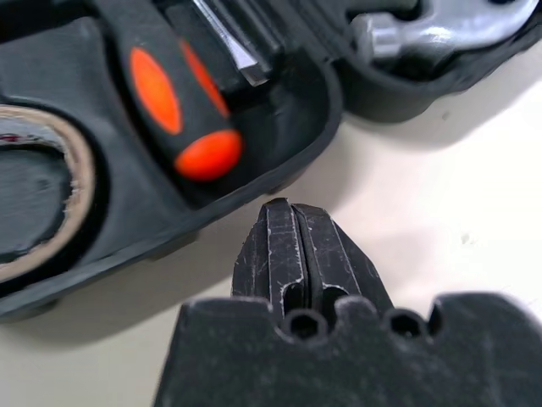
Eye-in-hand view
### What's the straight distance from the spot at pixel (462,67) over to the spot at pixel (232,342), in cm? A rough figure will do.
13 cm

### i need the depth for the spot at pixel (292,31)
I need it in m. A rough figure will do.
0.12 m

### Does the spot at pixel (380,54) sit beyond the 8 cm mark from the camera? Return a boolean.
true

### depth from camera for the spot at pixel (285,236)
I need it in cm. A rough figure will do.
8 cm

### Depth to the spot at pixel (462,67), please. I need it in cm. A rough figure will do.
13 cm

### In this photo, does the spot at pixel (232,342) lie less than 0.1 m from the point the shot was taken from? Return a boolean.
true

